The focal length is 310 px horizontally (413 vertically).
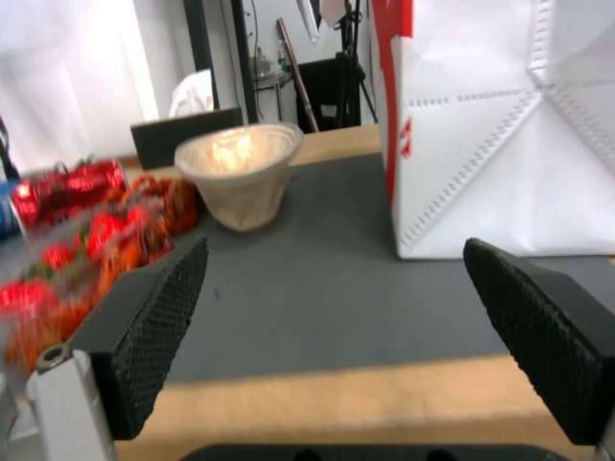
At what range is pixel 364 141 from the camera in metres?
0.633

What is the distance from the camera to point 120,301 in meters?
0.081

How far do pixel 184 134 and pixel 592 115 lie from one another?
26.72 inches

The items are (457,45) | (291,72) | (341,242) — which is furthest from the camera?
(291,72)

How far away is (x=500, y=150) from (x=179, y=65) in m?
0.918

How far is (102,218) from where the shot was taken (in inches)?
14.03

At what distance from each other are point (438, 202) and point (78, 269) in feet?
1.006

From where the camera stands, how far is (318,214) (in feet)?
1.210

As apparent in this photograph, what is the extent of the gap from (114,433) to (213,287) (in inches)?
8.11

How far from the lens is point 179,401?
0.603 feet

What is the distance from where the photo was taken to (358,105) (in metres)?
2.317

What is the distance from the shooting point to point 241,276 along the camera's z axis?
28.4cm

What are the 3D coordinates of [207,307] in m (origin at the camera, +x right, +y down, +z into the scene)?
(-0.083, 0.046, 0.254)

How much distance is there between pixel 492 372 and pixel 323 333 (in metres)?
0.100

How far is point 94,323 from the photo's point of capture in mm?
75

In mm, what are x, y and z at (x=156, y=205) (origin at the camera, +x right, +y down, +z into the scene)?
(-188, -26, 382)

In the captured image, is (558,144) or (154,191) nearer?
(558,144)

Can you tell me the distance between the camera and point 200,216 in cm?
41.5

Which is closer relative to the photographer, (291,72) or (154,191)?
(154,191)

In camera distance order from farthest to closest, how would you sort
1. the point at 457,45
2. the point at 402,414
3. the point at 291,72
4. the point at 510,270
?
the point at 291,72
the point at 457,45
the point at 402,414
the point at 510,270

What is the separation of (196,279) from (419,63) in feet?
0.604

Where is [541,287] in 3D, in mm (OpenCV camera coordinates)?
(65, 11, 85)

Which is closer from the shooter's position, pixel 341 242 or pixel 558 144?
pixel 558 144
